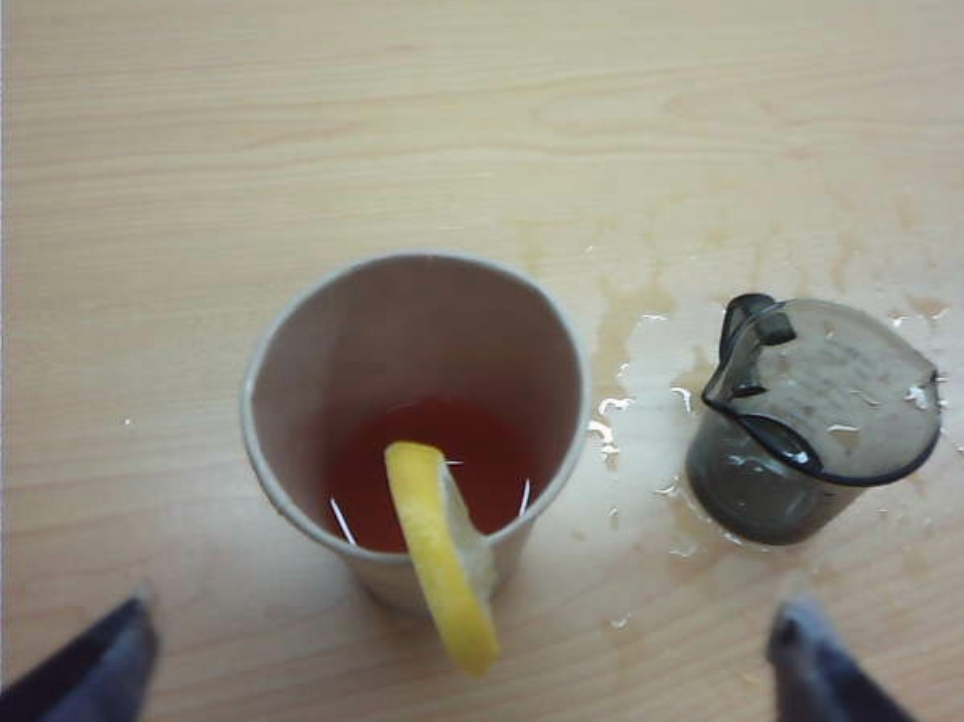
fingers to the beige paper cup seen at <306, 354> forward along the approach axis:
82 millimetres
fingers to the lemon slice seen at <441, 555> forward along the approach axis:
23 millimetres
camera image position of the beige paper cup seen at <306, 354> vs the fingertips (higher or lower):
higher
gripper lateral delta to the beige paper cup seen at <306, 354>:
43 millimetres to the left
